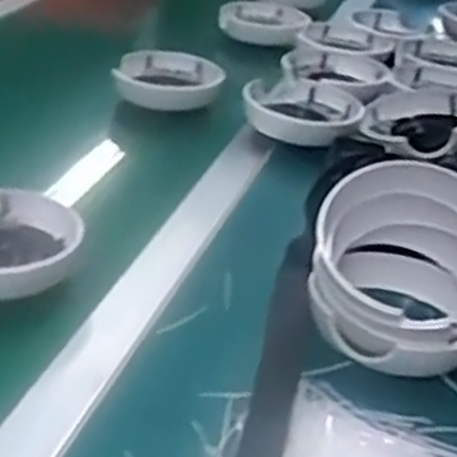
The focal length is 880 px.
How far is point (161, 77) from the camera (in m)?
0.964
